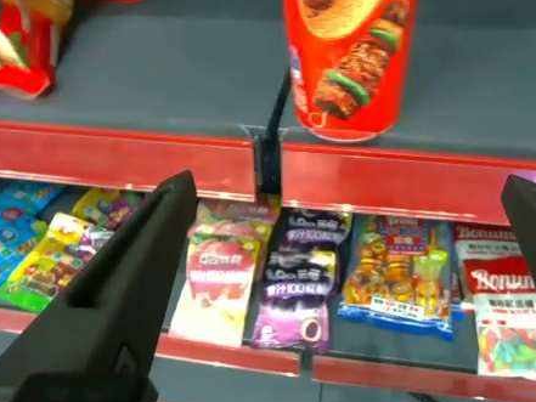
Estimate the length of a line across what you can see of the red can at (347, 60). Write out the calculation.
Real size: about 6.0 cm
Edges: (292, 60), (407, 60)
Apparent size = 407 - 292 = 115 px
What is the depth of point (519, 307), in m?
0.56
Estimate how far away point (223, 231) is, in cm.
65.0
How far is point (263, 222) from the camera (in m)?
0.67
